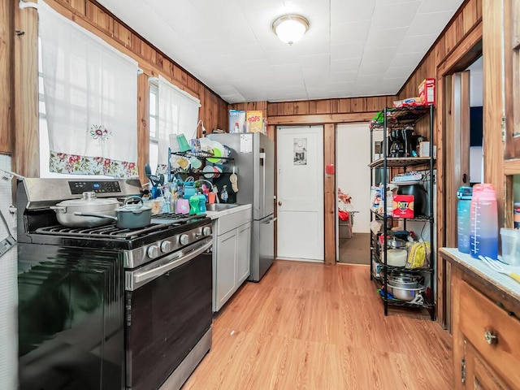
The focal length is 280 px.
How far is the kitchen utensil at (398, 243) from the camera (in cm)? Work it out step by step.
Opposite edges: (387, 242), (406, 242)
Physical size ≈ 17.7 cm
Size in the image = 406 - 387 = 19 px
Depth = focal length × physical size / size in the image = 280 × 17.7 / 19 = 260.8 cm
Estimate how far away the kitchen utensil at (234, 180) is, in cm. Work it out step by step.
Opposite edges: (233, 166), (234, 192)
Physical size ≈ 30.3 cm
Size in the image = √((234 - 233)² + (192 - 166)²) = 26 px
Depth = focal length × physical size / size in the image = 280 × 30.3 / 26 = 326.3 cm
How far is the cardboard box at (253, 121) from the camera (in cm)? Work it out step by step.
Opposite edges: (254, 110), (254, 132)
Physical size ≈ 29.5 cm
Size in the image = 132 - 110 = 22 px
Depth = focal length × physical size / size in the image = 280 × 29.5 / 22 = 375.5 cm
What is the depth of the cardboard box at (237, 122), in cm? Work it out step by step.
Opposite edges: (237, 110), (237, 133)
Physical size ≈ 29.9 cm
Size in the image = 133 - 110 = 23 px
Depth = focal length × physical size / size in the image = 280 × 29.9 / 23 = 364.0 cm
